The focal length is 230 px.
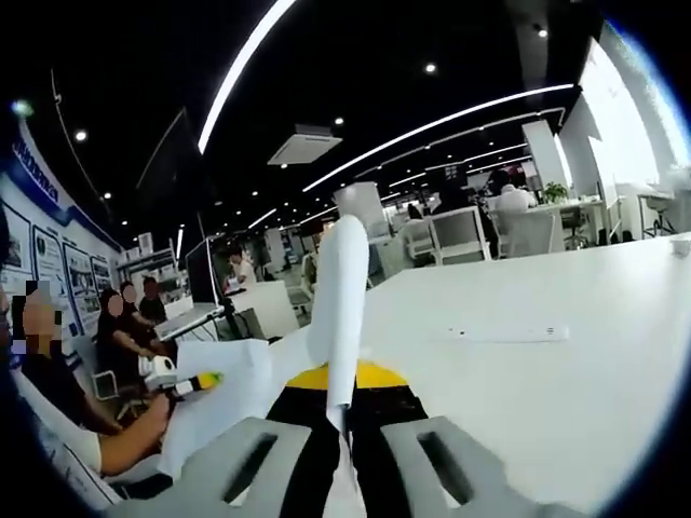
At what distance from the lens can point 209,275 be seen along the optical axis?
67.2 centimetres

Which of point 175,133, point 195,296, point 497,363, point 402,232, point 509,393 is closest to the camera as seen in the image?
point 509,393

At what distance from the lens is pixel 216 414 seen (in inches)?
12.74

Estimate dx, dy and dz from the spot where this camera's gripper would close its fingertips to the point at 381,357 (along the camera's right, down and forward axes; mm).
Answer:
(63, 144, 312)

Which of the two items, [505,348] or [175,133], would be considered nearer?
[505,348]

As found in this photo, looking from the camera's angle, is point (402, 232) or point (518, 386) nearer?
point (518, 386)

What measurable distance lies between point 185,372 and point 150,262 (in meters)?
4.89

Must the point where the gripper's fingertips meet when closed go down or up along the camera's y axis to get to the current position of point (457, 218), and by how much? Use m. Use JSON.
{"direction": "up", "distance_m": 0.405}

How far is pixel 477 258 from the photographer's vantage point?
1691 millimetres

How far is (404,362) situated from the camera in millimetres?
399

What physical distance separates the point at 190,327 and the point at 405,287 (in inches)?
31.19

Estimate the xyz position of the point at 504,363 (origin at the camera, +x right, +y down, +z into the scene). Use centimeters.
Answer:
(26.1, 16.6, 27.9)

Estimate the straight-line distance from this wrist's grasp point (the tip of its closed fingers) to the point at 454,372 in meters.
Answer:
0.28

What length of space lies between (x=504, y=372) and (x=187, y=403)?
0.65 metres

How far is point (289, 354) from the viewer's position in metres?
0.56

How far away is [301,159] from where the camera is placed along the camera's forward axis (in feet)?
11.41

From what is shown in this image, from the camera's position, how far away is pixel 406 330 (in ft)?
1.72

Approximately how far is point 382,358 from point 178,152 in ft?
2.92

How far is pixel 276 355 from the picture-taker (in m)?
0.57

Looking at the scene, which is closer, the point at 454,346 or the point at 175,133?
the point at 454,346

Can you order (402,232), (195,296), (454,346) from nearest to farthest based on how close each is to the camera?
(454,346) → (195,296) → (402,232)

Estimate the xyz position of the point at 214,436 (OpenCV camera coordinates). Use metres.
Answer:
(-0.231, 0.306, 0.258)

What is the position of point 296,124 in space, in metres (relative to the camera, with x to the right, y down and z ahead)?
(-0.685, -1.900, 2.678)

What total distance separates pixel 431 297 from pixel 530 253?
671 mm

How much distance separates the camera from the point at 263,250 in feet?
18.56

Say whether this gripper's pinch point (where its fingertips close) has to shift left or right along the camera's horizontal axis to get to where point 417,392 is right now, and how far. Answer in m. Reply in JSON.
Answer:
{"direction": "right", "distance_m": 0.101}

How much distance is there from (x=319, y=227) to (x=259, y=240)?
1658mm
